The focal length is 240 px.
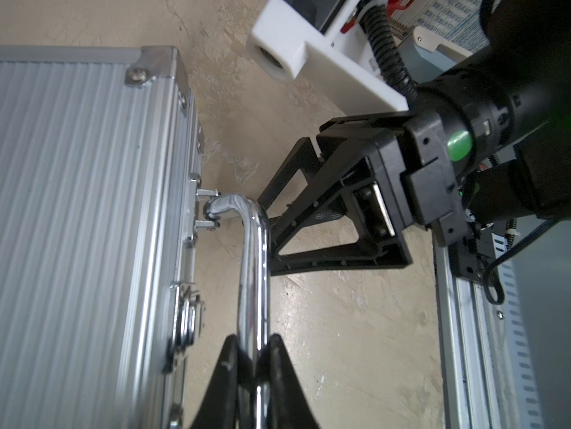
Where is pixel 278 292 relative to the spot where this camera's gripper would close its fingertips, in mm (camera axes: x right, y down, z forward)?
(5, 16, 118)

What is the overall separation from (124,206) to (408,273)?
0.288 metres

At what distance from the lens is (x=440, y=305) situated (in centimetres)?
30.3

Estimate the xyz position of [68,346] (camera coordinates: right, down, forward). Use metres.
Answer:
(-0.065, 0.037, 0.065)

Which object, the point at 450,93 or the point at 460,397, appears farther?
the point at 460,397

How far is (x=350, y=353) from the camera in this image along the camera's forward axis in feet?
0.759

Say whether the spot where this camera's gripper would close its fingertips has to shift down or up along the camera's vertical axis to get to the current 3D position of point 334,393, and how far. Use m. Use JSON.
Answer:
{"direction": "down", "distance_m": 0.095}

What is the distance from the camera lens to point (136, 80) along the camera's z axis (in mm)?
91

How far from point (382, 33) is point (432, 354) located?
0.934ft

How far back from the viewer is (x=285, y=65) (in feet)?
0.379

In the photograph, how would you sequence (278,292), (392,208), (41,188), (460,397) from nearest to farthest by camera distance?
(41,188) → (392,208) → (278,292) → (460,397)

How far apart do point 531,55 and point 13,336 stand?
0.241 metres

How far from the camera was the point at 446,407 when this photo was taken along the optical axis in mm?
266

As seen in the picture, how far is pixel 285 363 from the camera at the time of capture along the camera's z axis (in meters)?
0.078

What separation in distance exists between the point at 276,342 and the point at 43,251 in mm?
84

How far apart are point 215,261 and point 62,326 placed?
5.09 inches

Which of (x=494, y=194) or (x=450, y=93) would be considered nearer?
(x=450, y=93)

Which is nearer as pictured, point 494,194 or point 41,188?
point 41,188

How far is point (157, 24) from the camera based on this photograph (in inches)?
8.77

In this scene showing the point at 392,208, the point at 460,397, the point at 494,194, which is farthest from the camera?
the point at 494,194

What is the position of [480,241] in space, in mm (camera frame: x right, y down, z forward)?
(237, 31, 331)

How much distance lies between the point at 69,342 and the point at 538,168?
1.233ft

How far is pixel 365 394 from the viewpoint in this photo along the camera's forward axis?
9.03 inches

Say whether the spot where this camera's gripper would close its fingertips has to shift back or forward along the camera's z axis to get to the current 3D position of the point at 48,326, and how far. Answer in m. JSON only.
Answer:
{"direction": "back", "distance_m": 0.031}

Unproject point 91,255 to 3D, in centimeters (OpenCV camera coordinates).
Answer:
(-6.5, 1.3, 7.2)

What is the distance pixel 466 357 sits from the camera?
0.956 ft

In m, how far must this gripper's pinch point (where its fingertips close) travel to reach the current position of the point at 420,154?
0.104
